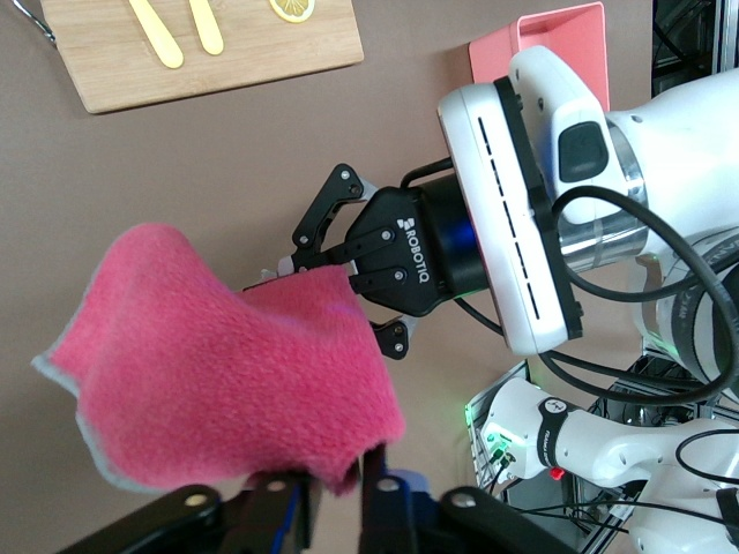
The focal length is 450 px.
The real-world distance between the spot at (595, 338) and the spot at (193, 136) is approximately 108 cm.
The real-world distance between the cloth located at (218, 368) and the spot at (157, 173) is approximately 42 cm.
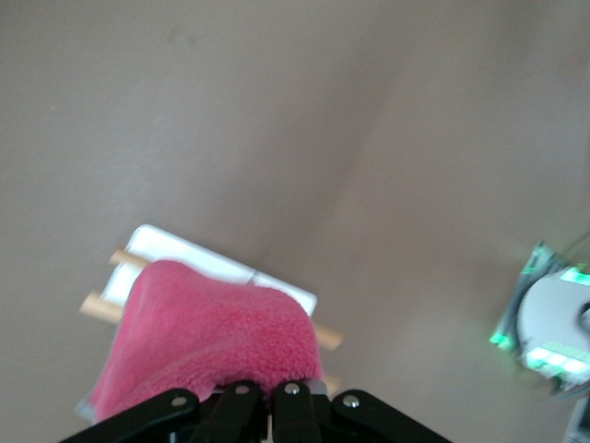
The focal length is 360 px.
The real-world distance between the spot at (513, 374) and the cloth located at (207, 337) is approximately 66 cm.
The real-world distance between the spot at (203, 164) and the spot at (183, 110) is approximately 7 cm.
